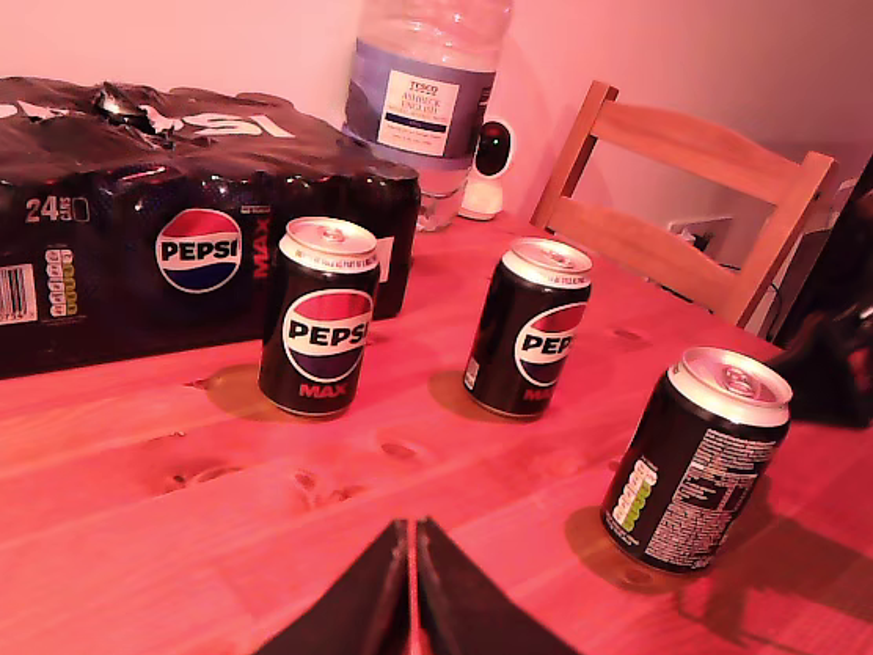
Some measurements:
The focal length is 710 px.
Q1. Estimate the actual length of the can seen at (713,424).
a: 12.1 cm b: 8.2 cm
A1. a

Q2. Tell me how far into the scene the can seen at (713,424) sits, measured from the camera.
a: 59.2 cm b: 34.0 cm
A2. b

